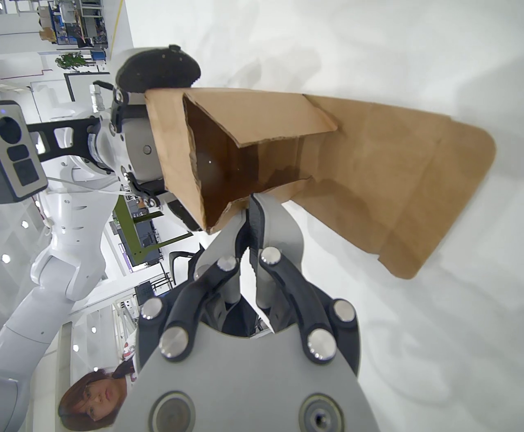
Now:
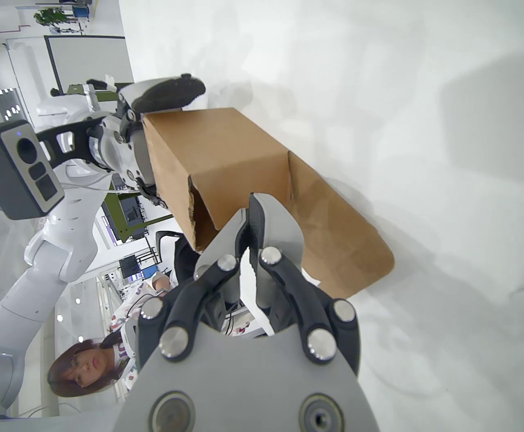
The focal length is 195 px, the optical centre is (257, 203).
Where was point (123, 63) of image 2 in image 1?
hidden
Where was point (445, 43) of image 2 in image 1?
out of view
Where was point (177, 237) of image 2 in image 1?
[189, 257]
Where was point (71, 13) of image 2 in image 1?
[89, 57]
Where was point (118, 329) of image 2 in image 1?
[130, 358]
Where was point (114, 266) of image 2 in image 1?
[129, 294]
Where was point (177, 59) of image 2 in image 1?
hidden
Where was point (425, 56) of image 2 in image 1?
out of view
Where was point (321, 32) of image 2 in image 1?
out of view
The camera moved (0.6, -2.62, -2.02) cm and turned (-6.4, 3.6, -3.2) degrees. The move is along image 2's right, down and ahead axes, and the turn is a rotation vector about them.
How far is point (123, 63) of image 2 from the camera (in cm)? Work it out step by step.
Match in image 1: hidden, so can't triangulate
Depth ≈ 112.8 cm
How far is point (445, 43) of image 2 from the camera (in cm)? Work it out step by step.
Match in image 1: out of view, so can't triangulate
Depth ≈ 6.6 cm
